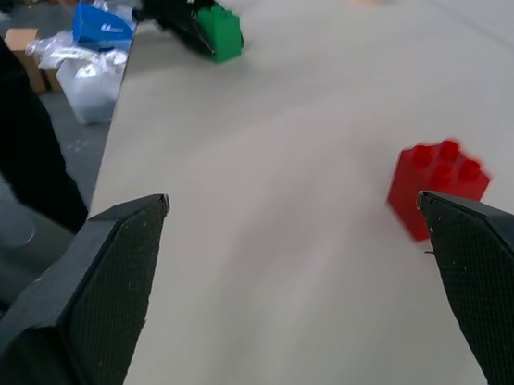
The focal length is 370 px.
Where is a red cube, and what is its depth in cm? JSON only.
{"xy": [434, 181], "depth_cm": 17.0}
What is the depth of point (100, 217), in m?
0.08
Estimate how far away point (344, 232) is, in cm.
19.7
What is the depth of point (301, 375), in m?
0.14
